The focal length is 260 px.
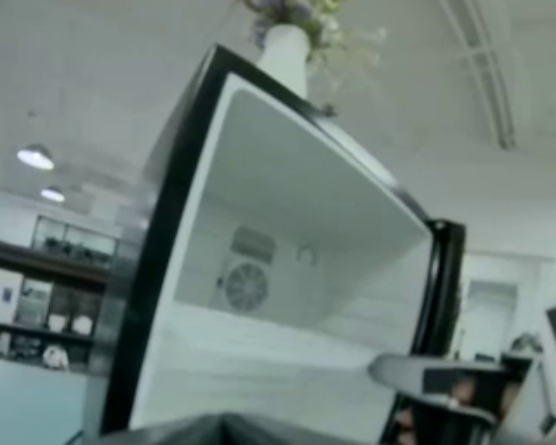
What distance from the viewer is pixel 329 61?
496mm

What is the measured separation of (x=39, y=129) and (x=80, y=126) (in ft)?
2.250

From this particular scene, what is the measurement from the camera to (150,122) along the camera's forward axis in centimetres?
331.0

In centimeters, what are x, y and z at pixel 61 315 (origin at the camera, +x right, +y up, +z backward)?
(-333.9, -131.4, -299.2)

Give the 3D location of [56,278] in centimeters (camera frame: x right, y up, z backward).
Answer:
(-57.4, -12.2, -51.9)

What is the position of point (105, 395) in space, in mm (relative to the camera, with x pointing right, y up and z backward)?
(-108, -107, -117)

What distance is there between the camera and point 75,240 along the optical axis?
12.291 ft

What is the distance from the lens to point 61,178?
12.031 ft

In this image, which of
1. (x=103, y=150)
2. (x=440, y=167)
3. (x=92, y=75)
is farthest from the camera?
(x=103, y=150)

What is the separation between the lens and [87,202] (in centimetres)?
385.4

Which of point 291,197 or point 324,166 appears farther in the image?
point 291,197

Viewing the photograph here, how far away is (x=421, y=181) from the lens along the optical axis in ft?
10.848

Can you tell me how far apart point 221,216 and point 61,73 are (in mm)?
3630

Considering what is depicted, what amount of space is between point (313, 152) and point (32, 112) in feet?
14.472

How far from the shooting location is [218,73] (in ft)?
0.650

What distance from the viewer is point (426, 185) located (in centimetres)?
324.0

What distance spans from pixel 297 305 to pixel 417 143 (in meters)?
3.582

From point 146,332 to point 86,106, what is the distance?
4004 mm

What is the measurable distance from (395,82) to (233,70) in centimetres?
307.5

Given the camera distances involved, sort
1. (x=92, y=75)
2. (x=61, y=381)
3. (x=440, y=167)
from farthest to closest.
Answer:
(x=440, y=167), (x=92, y=75), (x=61, y=381)

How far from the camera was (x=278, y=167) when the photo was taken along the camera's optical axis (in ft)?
1.016

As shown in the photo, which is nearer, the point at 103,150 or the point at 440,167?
the point at 440,167

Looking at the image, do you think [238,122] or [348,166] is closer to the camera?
[238,122]
